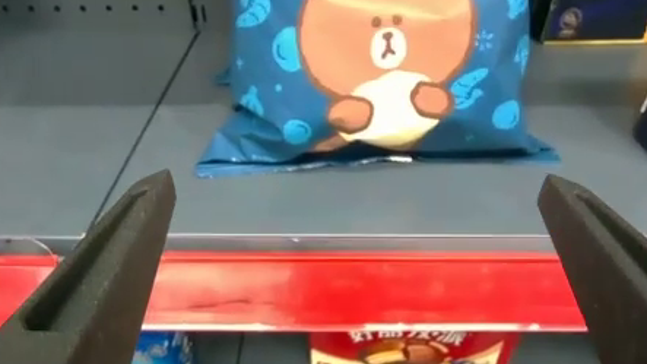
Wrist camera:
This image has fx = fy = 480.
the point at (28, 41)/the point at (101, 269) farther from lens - the point at (28, 41)
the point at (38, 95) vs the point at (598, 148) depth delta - 5.4 cm
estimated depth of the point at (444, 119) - 26.6 cm
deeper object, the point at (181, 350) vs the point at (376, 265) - the point at (181, 350)
